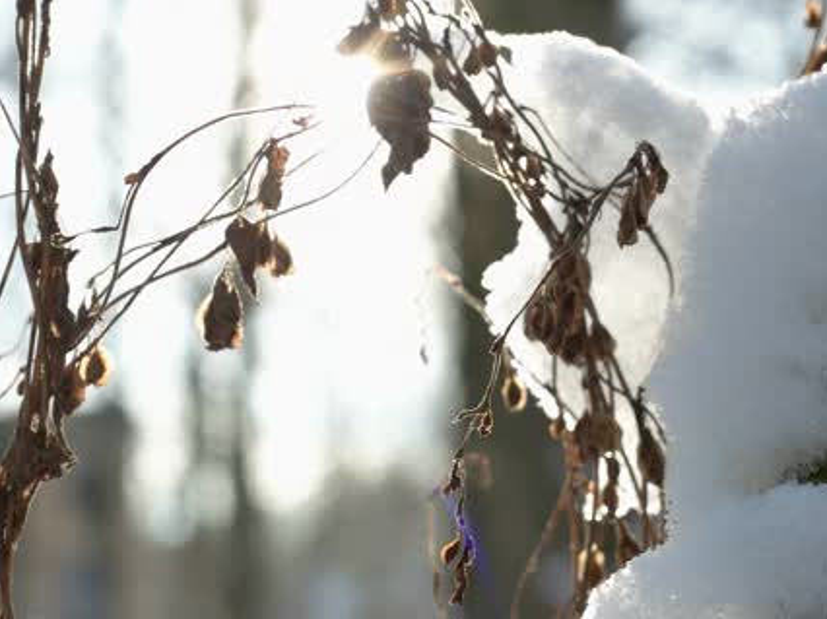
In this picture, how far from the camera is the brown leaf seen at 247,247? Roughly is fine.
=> Around 0.43m
